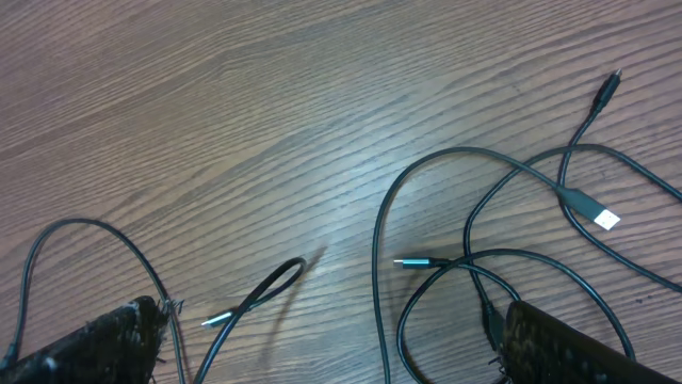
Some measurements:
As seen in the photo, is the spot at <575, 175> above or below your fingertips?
above

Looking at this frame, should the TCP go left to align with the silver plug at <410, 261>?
nope

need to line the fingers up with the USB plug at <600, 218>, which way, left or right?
right

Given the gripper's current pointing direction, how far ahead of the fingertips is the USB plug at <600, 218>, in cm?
15.3 cm

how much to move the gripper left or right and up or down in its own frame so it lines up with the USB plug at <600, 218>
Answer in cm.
19.4 cm right; 5.3 cm down

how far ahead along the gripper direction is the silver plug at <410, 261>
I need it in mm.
156 mm

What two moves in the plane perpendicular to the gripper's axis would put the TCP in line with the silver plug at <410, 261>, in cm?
5.7 cm right; 9.5 cm down

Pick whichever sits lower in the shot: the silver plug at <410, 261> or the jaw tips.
the jaw tips

